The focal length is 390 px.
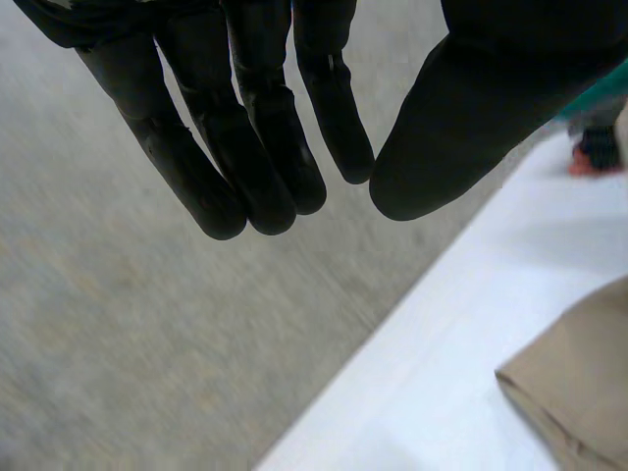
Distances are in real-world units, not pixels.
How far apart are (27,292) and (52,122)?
0.271m

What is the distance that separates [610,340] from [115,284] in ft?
2.245

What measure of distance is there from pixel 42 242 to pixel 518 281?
75.1 centimetres

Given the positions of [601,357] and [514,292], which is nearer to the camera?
[601,357]

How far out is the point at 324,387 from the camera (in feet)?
2.448

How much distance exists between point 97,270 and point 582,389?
2.225ft

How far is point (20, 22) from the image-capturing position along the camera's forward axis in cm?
59.6

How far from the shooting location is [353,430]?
1.986 ft

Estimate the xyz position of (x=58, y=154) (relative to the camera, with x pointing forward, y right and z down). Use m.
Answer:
(0.608, -0.409, -0.134)

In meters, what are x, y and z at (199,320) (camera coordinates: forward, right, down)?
(0.672, -0.201, 0.143)

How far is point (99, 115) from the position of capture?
2.064 feet

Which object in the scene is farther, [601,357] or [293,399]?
[293,399]

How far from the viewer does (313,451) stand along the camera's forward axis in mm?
628

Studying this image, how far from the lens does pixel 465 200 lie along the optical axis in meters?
0.874

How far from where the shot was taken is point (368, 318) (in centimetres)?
78.5

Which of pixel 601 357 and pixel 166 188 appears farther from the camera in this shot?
pixel 166 188

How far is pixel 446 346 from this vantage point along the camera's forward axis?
612 mm
